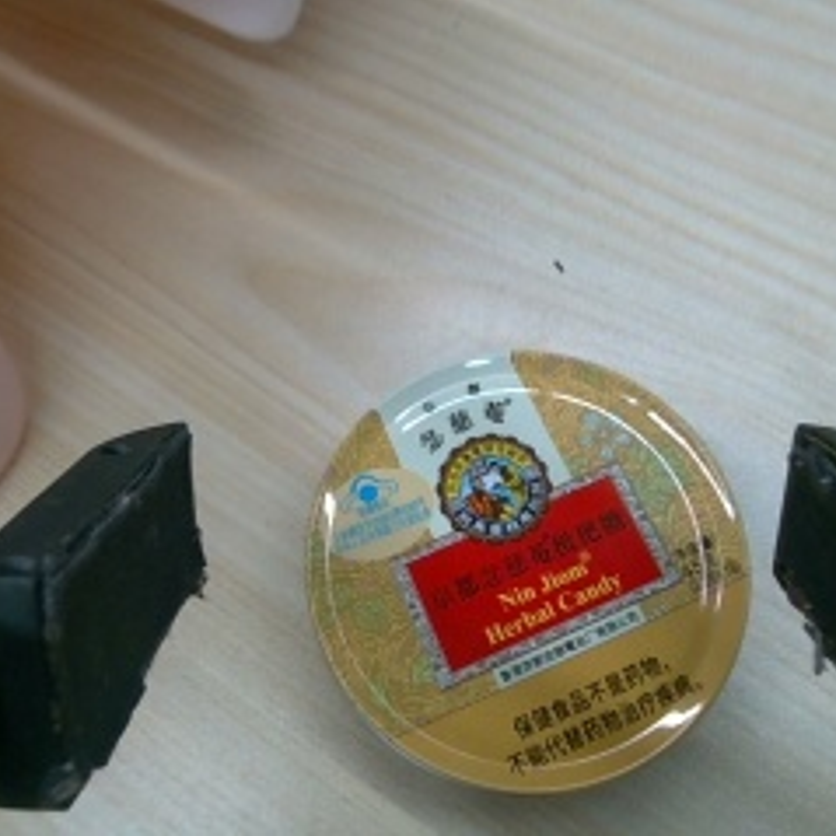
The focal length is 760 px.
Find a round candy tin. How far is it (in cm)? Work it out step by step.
Location: (529, 557)
Edges: (430, 376), (626, 767)
Size in the image = √((626 - 430)² + (767 - 376)²) = 437 px
Actual size ≈ 6.8 cm
Distance = focal length × actual size / size in the image = 760 × 6.8 / 437 = 11.8 cm
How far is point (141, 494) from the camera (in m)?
0.08
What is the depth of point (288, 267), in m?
0.17
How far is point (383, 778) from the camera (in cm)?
13.2
